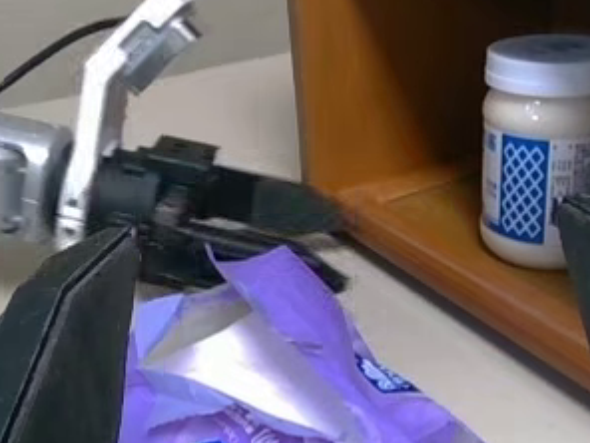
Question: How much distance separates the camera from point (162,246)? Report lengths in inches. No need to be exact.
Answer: 13 inches

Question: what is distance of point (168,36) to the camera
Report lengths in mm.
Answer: 317 millimeters

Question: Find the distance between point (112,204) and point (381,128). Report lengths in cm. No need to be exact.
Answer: 16 centimeters

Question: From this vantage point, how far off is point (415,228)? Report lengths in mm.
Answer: 369 millimeters

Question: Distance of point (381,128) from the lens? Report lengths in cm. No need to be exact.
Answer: 42 centimeters

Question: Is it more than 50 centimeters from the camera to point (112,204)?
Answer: No

